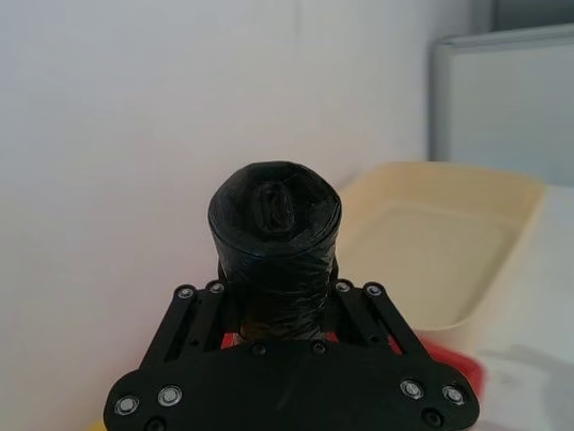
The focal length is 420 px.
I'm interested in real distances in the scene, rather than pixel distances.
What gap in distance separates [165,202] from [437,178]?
1.602 ft

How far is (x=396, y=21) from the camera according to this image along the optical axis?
709mm

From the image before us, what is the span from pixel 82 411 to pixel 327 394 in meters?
0.366

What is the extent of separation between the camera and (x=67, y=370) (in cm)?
36.4

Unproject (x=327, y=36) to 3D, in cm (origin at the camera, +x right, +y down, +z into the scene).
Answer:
(5.5, -24.5, 57.7)

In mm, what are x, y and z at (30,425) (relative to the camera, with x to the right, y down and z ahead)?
(-215, 176, 342)

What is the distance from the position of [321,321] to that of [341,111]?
0.518 meters

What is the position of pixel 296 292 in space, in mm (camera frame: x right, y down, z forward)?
(3, 26, 145)

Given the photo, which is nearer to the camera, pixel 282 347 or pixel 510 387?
pixel 282 347

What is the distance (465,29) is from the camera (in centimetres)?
95.0

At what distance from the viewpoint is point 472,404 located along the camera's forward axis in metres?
0.106

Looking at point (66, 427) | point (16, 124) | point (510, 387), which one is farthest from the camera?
point (510, 387)

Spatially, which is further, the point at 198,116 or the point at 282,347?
the point at 198,116

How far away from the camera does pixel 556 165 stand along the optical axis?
0.867 metres

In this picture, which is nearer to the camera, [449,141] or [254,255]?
[254,255]

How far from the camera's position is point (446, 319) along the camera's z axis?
51.4 centimetres

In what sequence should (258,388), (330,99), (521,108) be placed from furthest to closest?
(521,108) → (330,99) → (258,388)

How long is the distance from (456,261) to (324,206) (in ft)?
1.695

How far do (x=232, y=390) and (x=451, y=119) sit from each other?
0.949 meters

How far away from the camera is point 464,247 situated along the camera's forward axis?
0.629m

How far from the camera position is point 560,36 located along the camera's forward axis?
2.566 ft

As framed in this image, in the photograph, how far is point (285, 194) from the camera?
0.145m

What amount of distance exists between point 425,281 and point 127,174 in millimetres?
410
